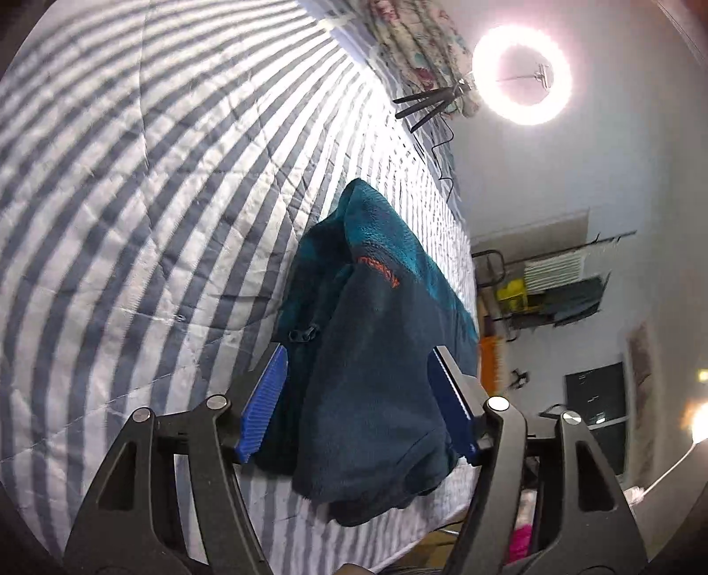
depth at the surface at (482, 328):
83.0 inches
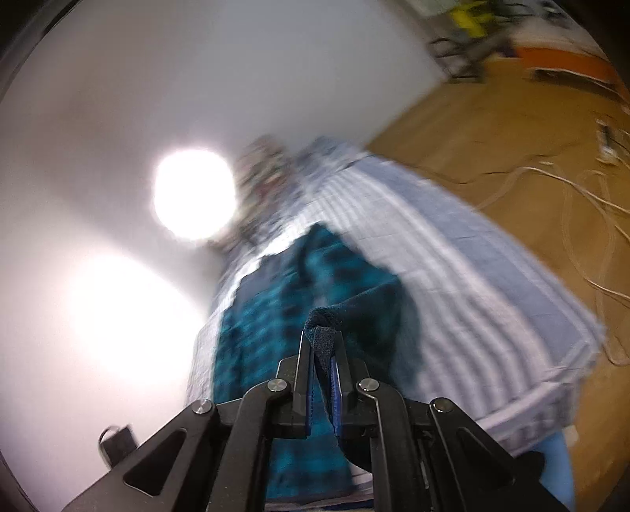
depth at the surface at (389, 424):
2.4 inches
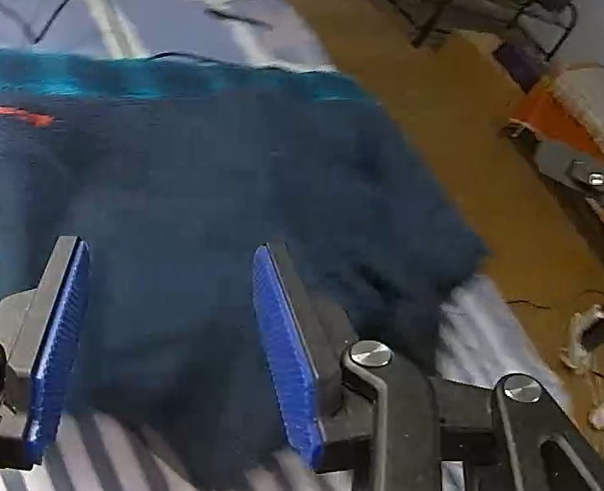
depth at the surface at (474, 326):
17.7 inches
